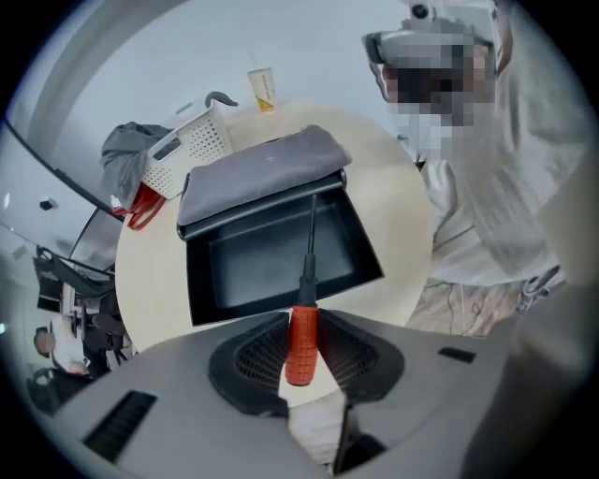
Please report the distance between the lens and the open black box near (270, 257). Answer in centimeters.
Estimated at 20.8 cm.
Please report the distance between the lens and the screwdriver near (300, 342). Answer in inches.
Depth: 4.0 in.
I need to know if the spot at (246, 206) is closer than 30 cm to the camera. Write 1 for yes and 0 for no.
1
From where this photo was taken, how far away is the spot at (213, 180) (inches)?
Approximately 7.2 in.
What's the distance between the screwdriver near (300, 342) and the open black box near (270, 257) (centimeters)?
Looks like 13.0 cm.
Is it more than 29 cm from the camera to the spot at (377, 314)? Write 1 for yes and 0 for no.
0
